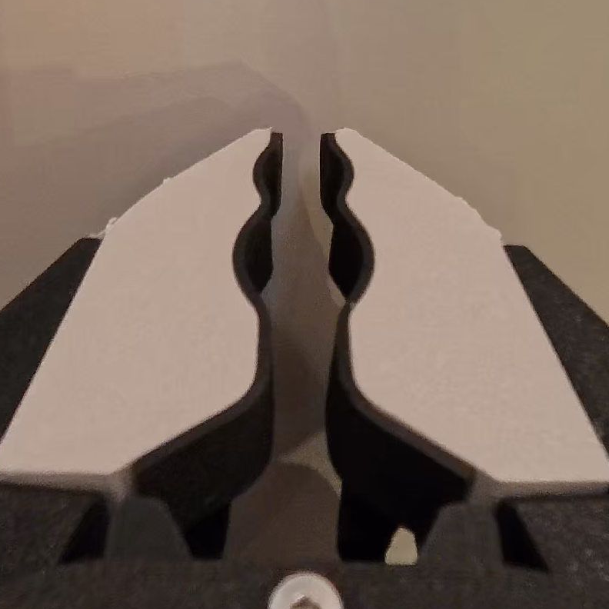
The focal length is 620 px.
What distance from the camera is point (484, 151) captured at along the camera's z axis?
159 mm

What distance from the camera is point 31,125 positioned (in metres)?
0.133

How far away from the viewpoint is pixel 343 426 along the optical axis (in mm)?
77

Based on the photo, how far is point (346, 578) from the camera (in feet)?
0.187

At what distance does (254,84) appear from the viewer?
0.145 meters
